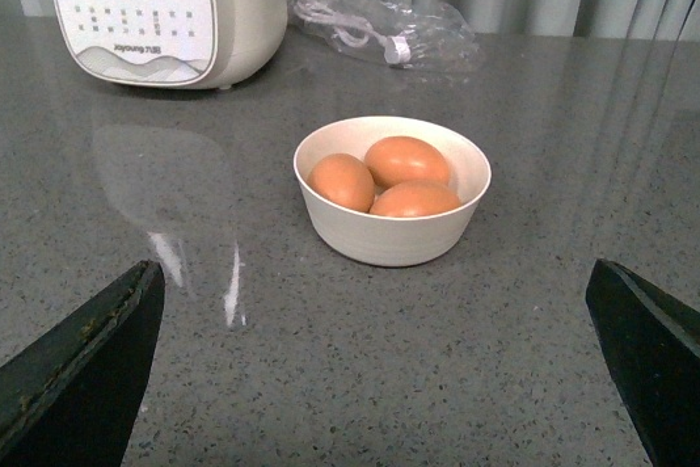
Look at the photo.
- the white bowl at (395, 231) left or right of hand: right
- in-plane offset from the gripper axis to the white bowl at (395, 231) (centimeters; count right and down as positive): [2.9, 10.1]
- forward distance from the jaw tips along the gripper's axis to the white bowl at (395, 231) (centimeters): 14.3
